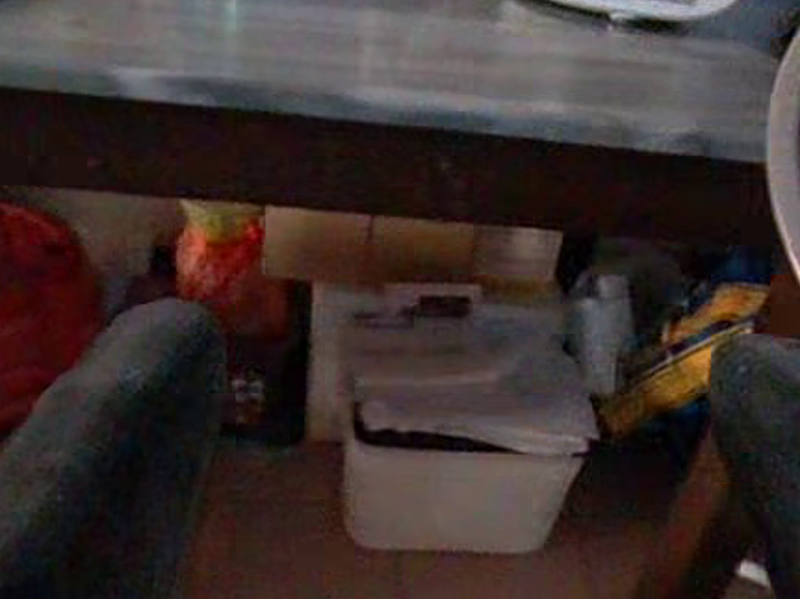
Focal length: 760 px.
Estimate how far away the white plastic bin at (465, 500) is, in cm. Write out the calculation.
True span ≈ 29.2 cm
Opposite edges: (346, 479), (555, 516)
Apparent span = √((555 - 346)² + (516 - 479)²) = 212 px
Depth = focal length · true span / apparent span = 760 · 29.2 / 212 = 104.7 cm
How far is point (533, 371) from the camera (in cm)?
102.1
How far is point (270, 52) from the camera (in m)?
0.522
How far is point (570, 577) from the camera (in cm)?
107.0
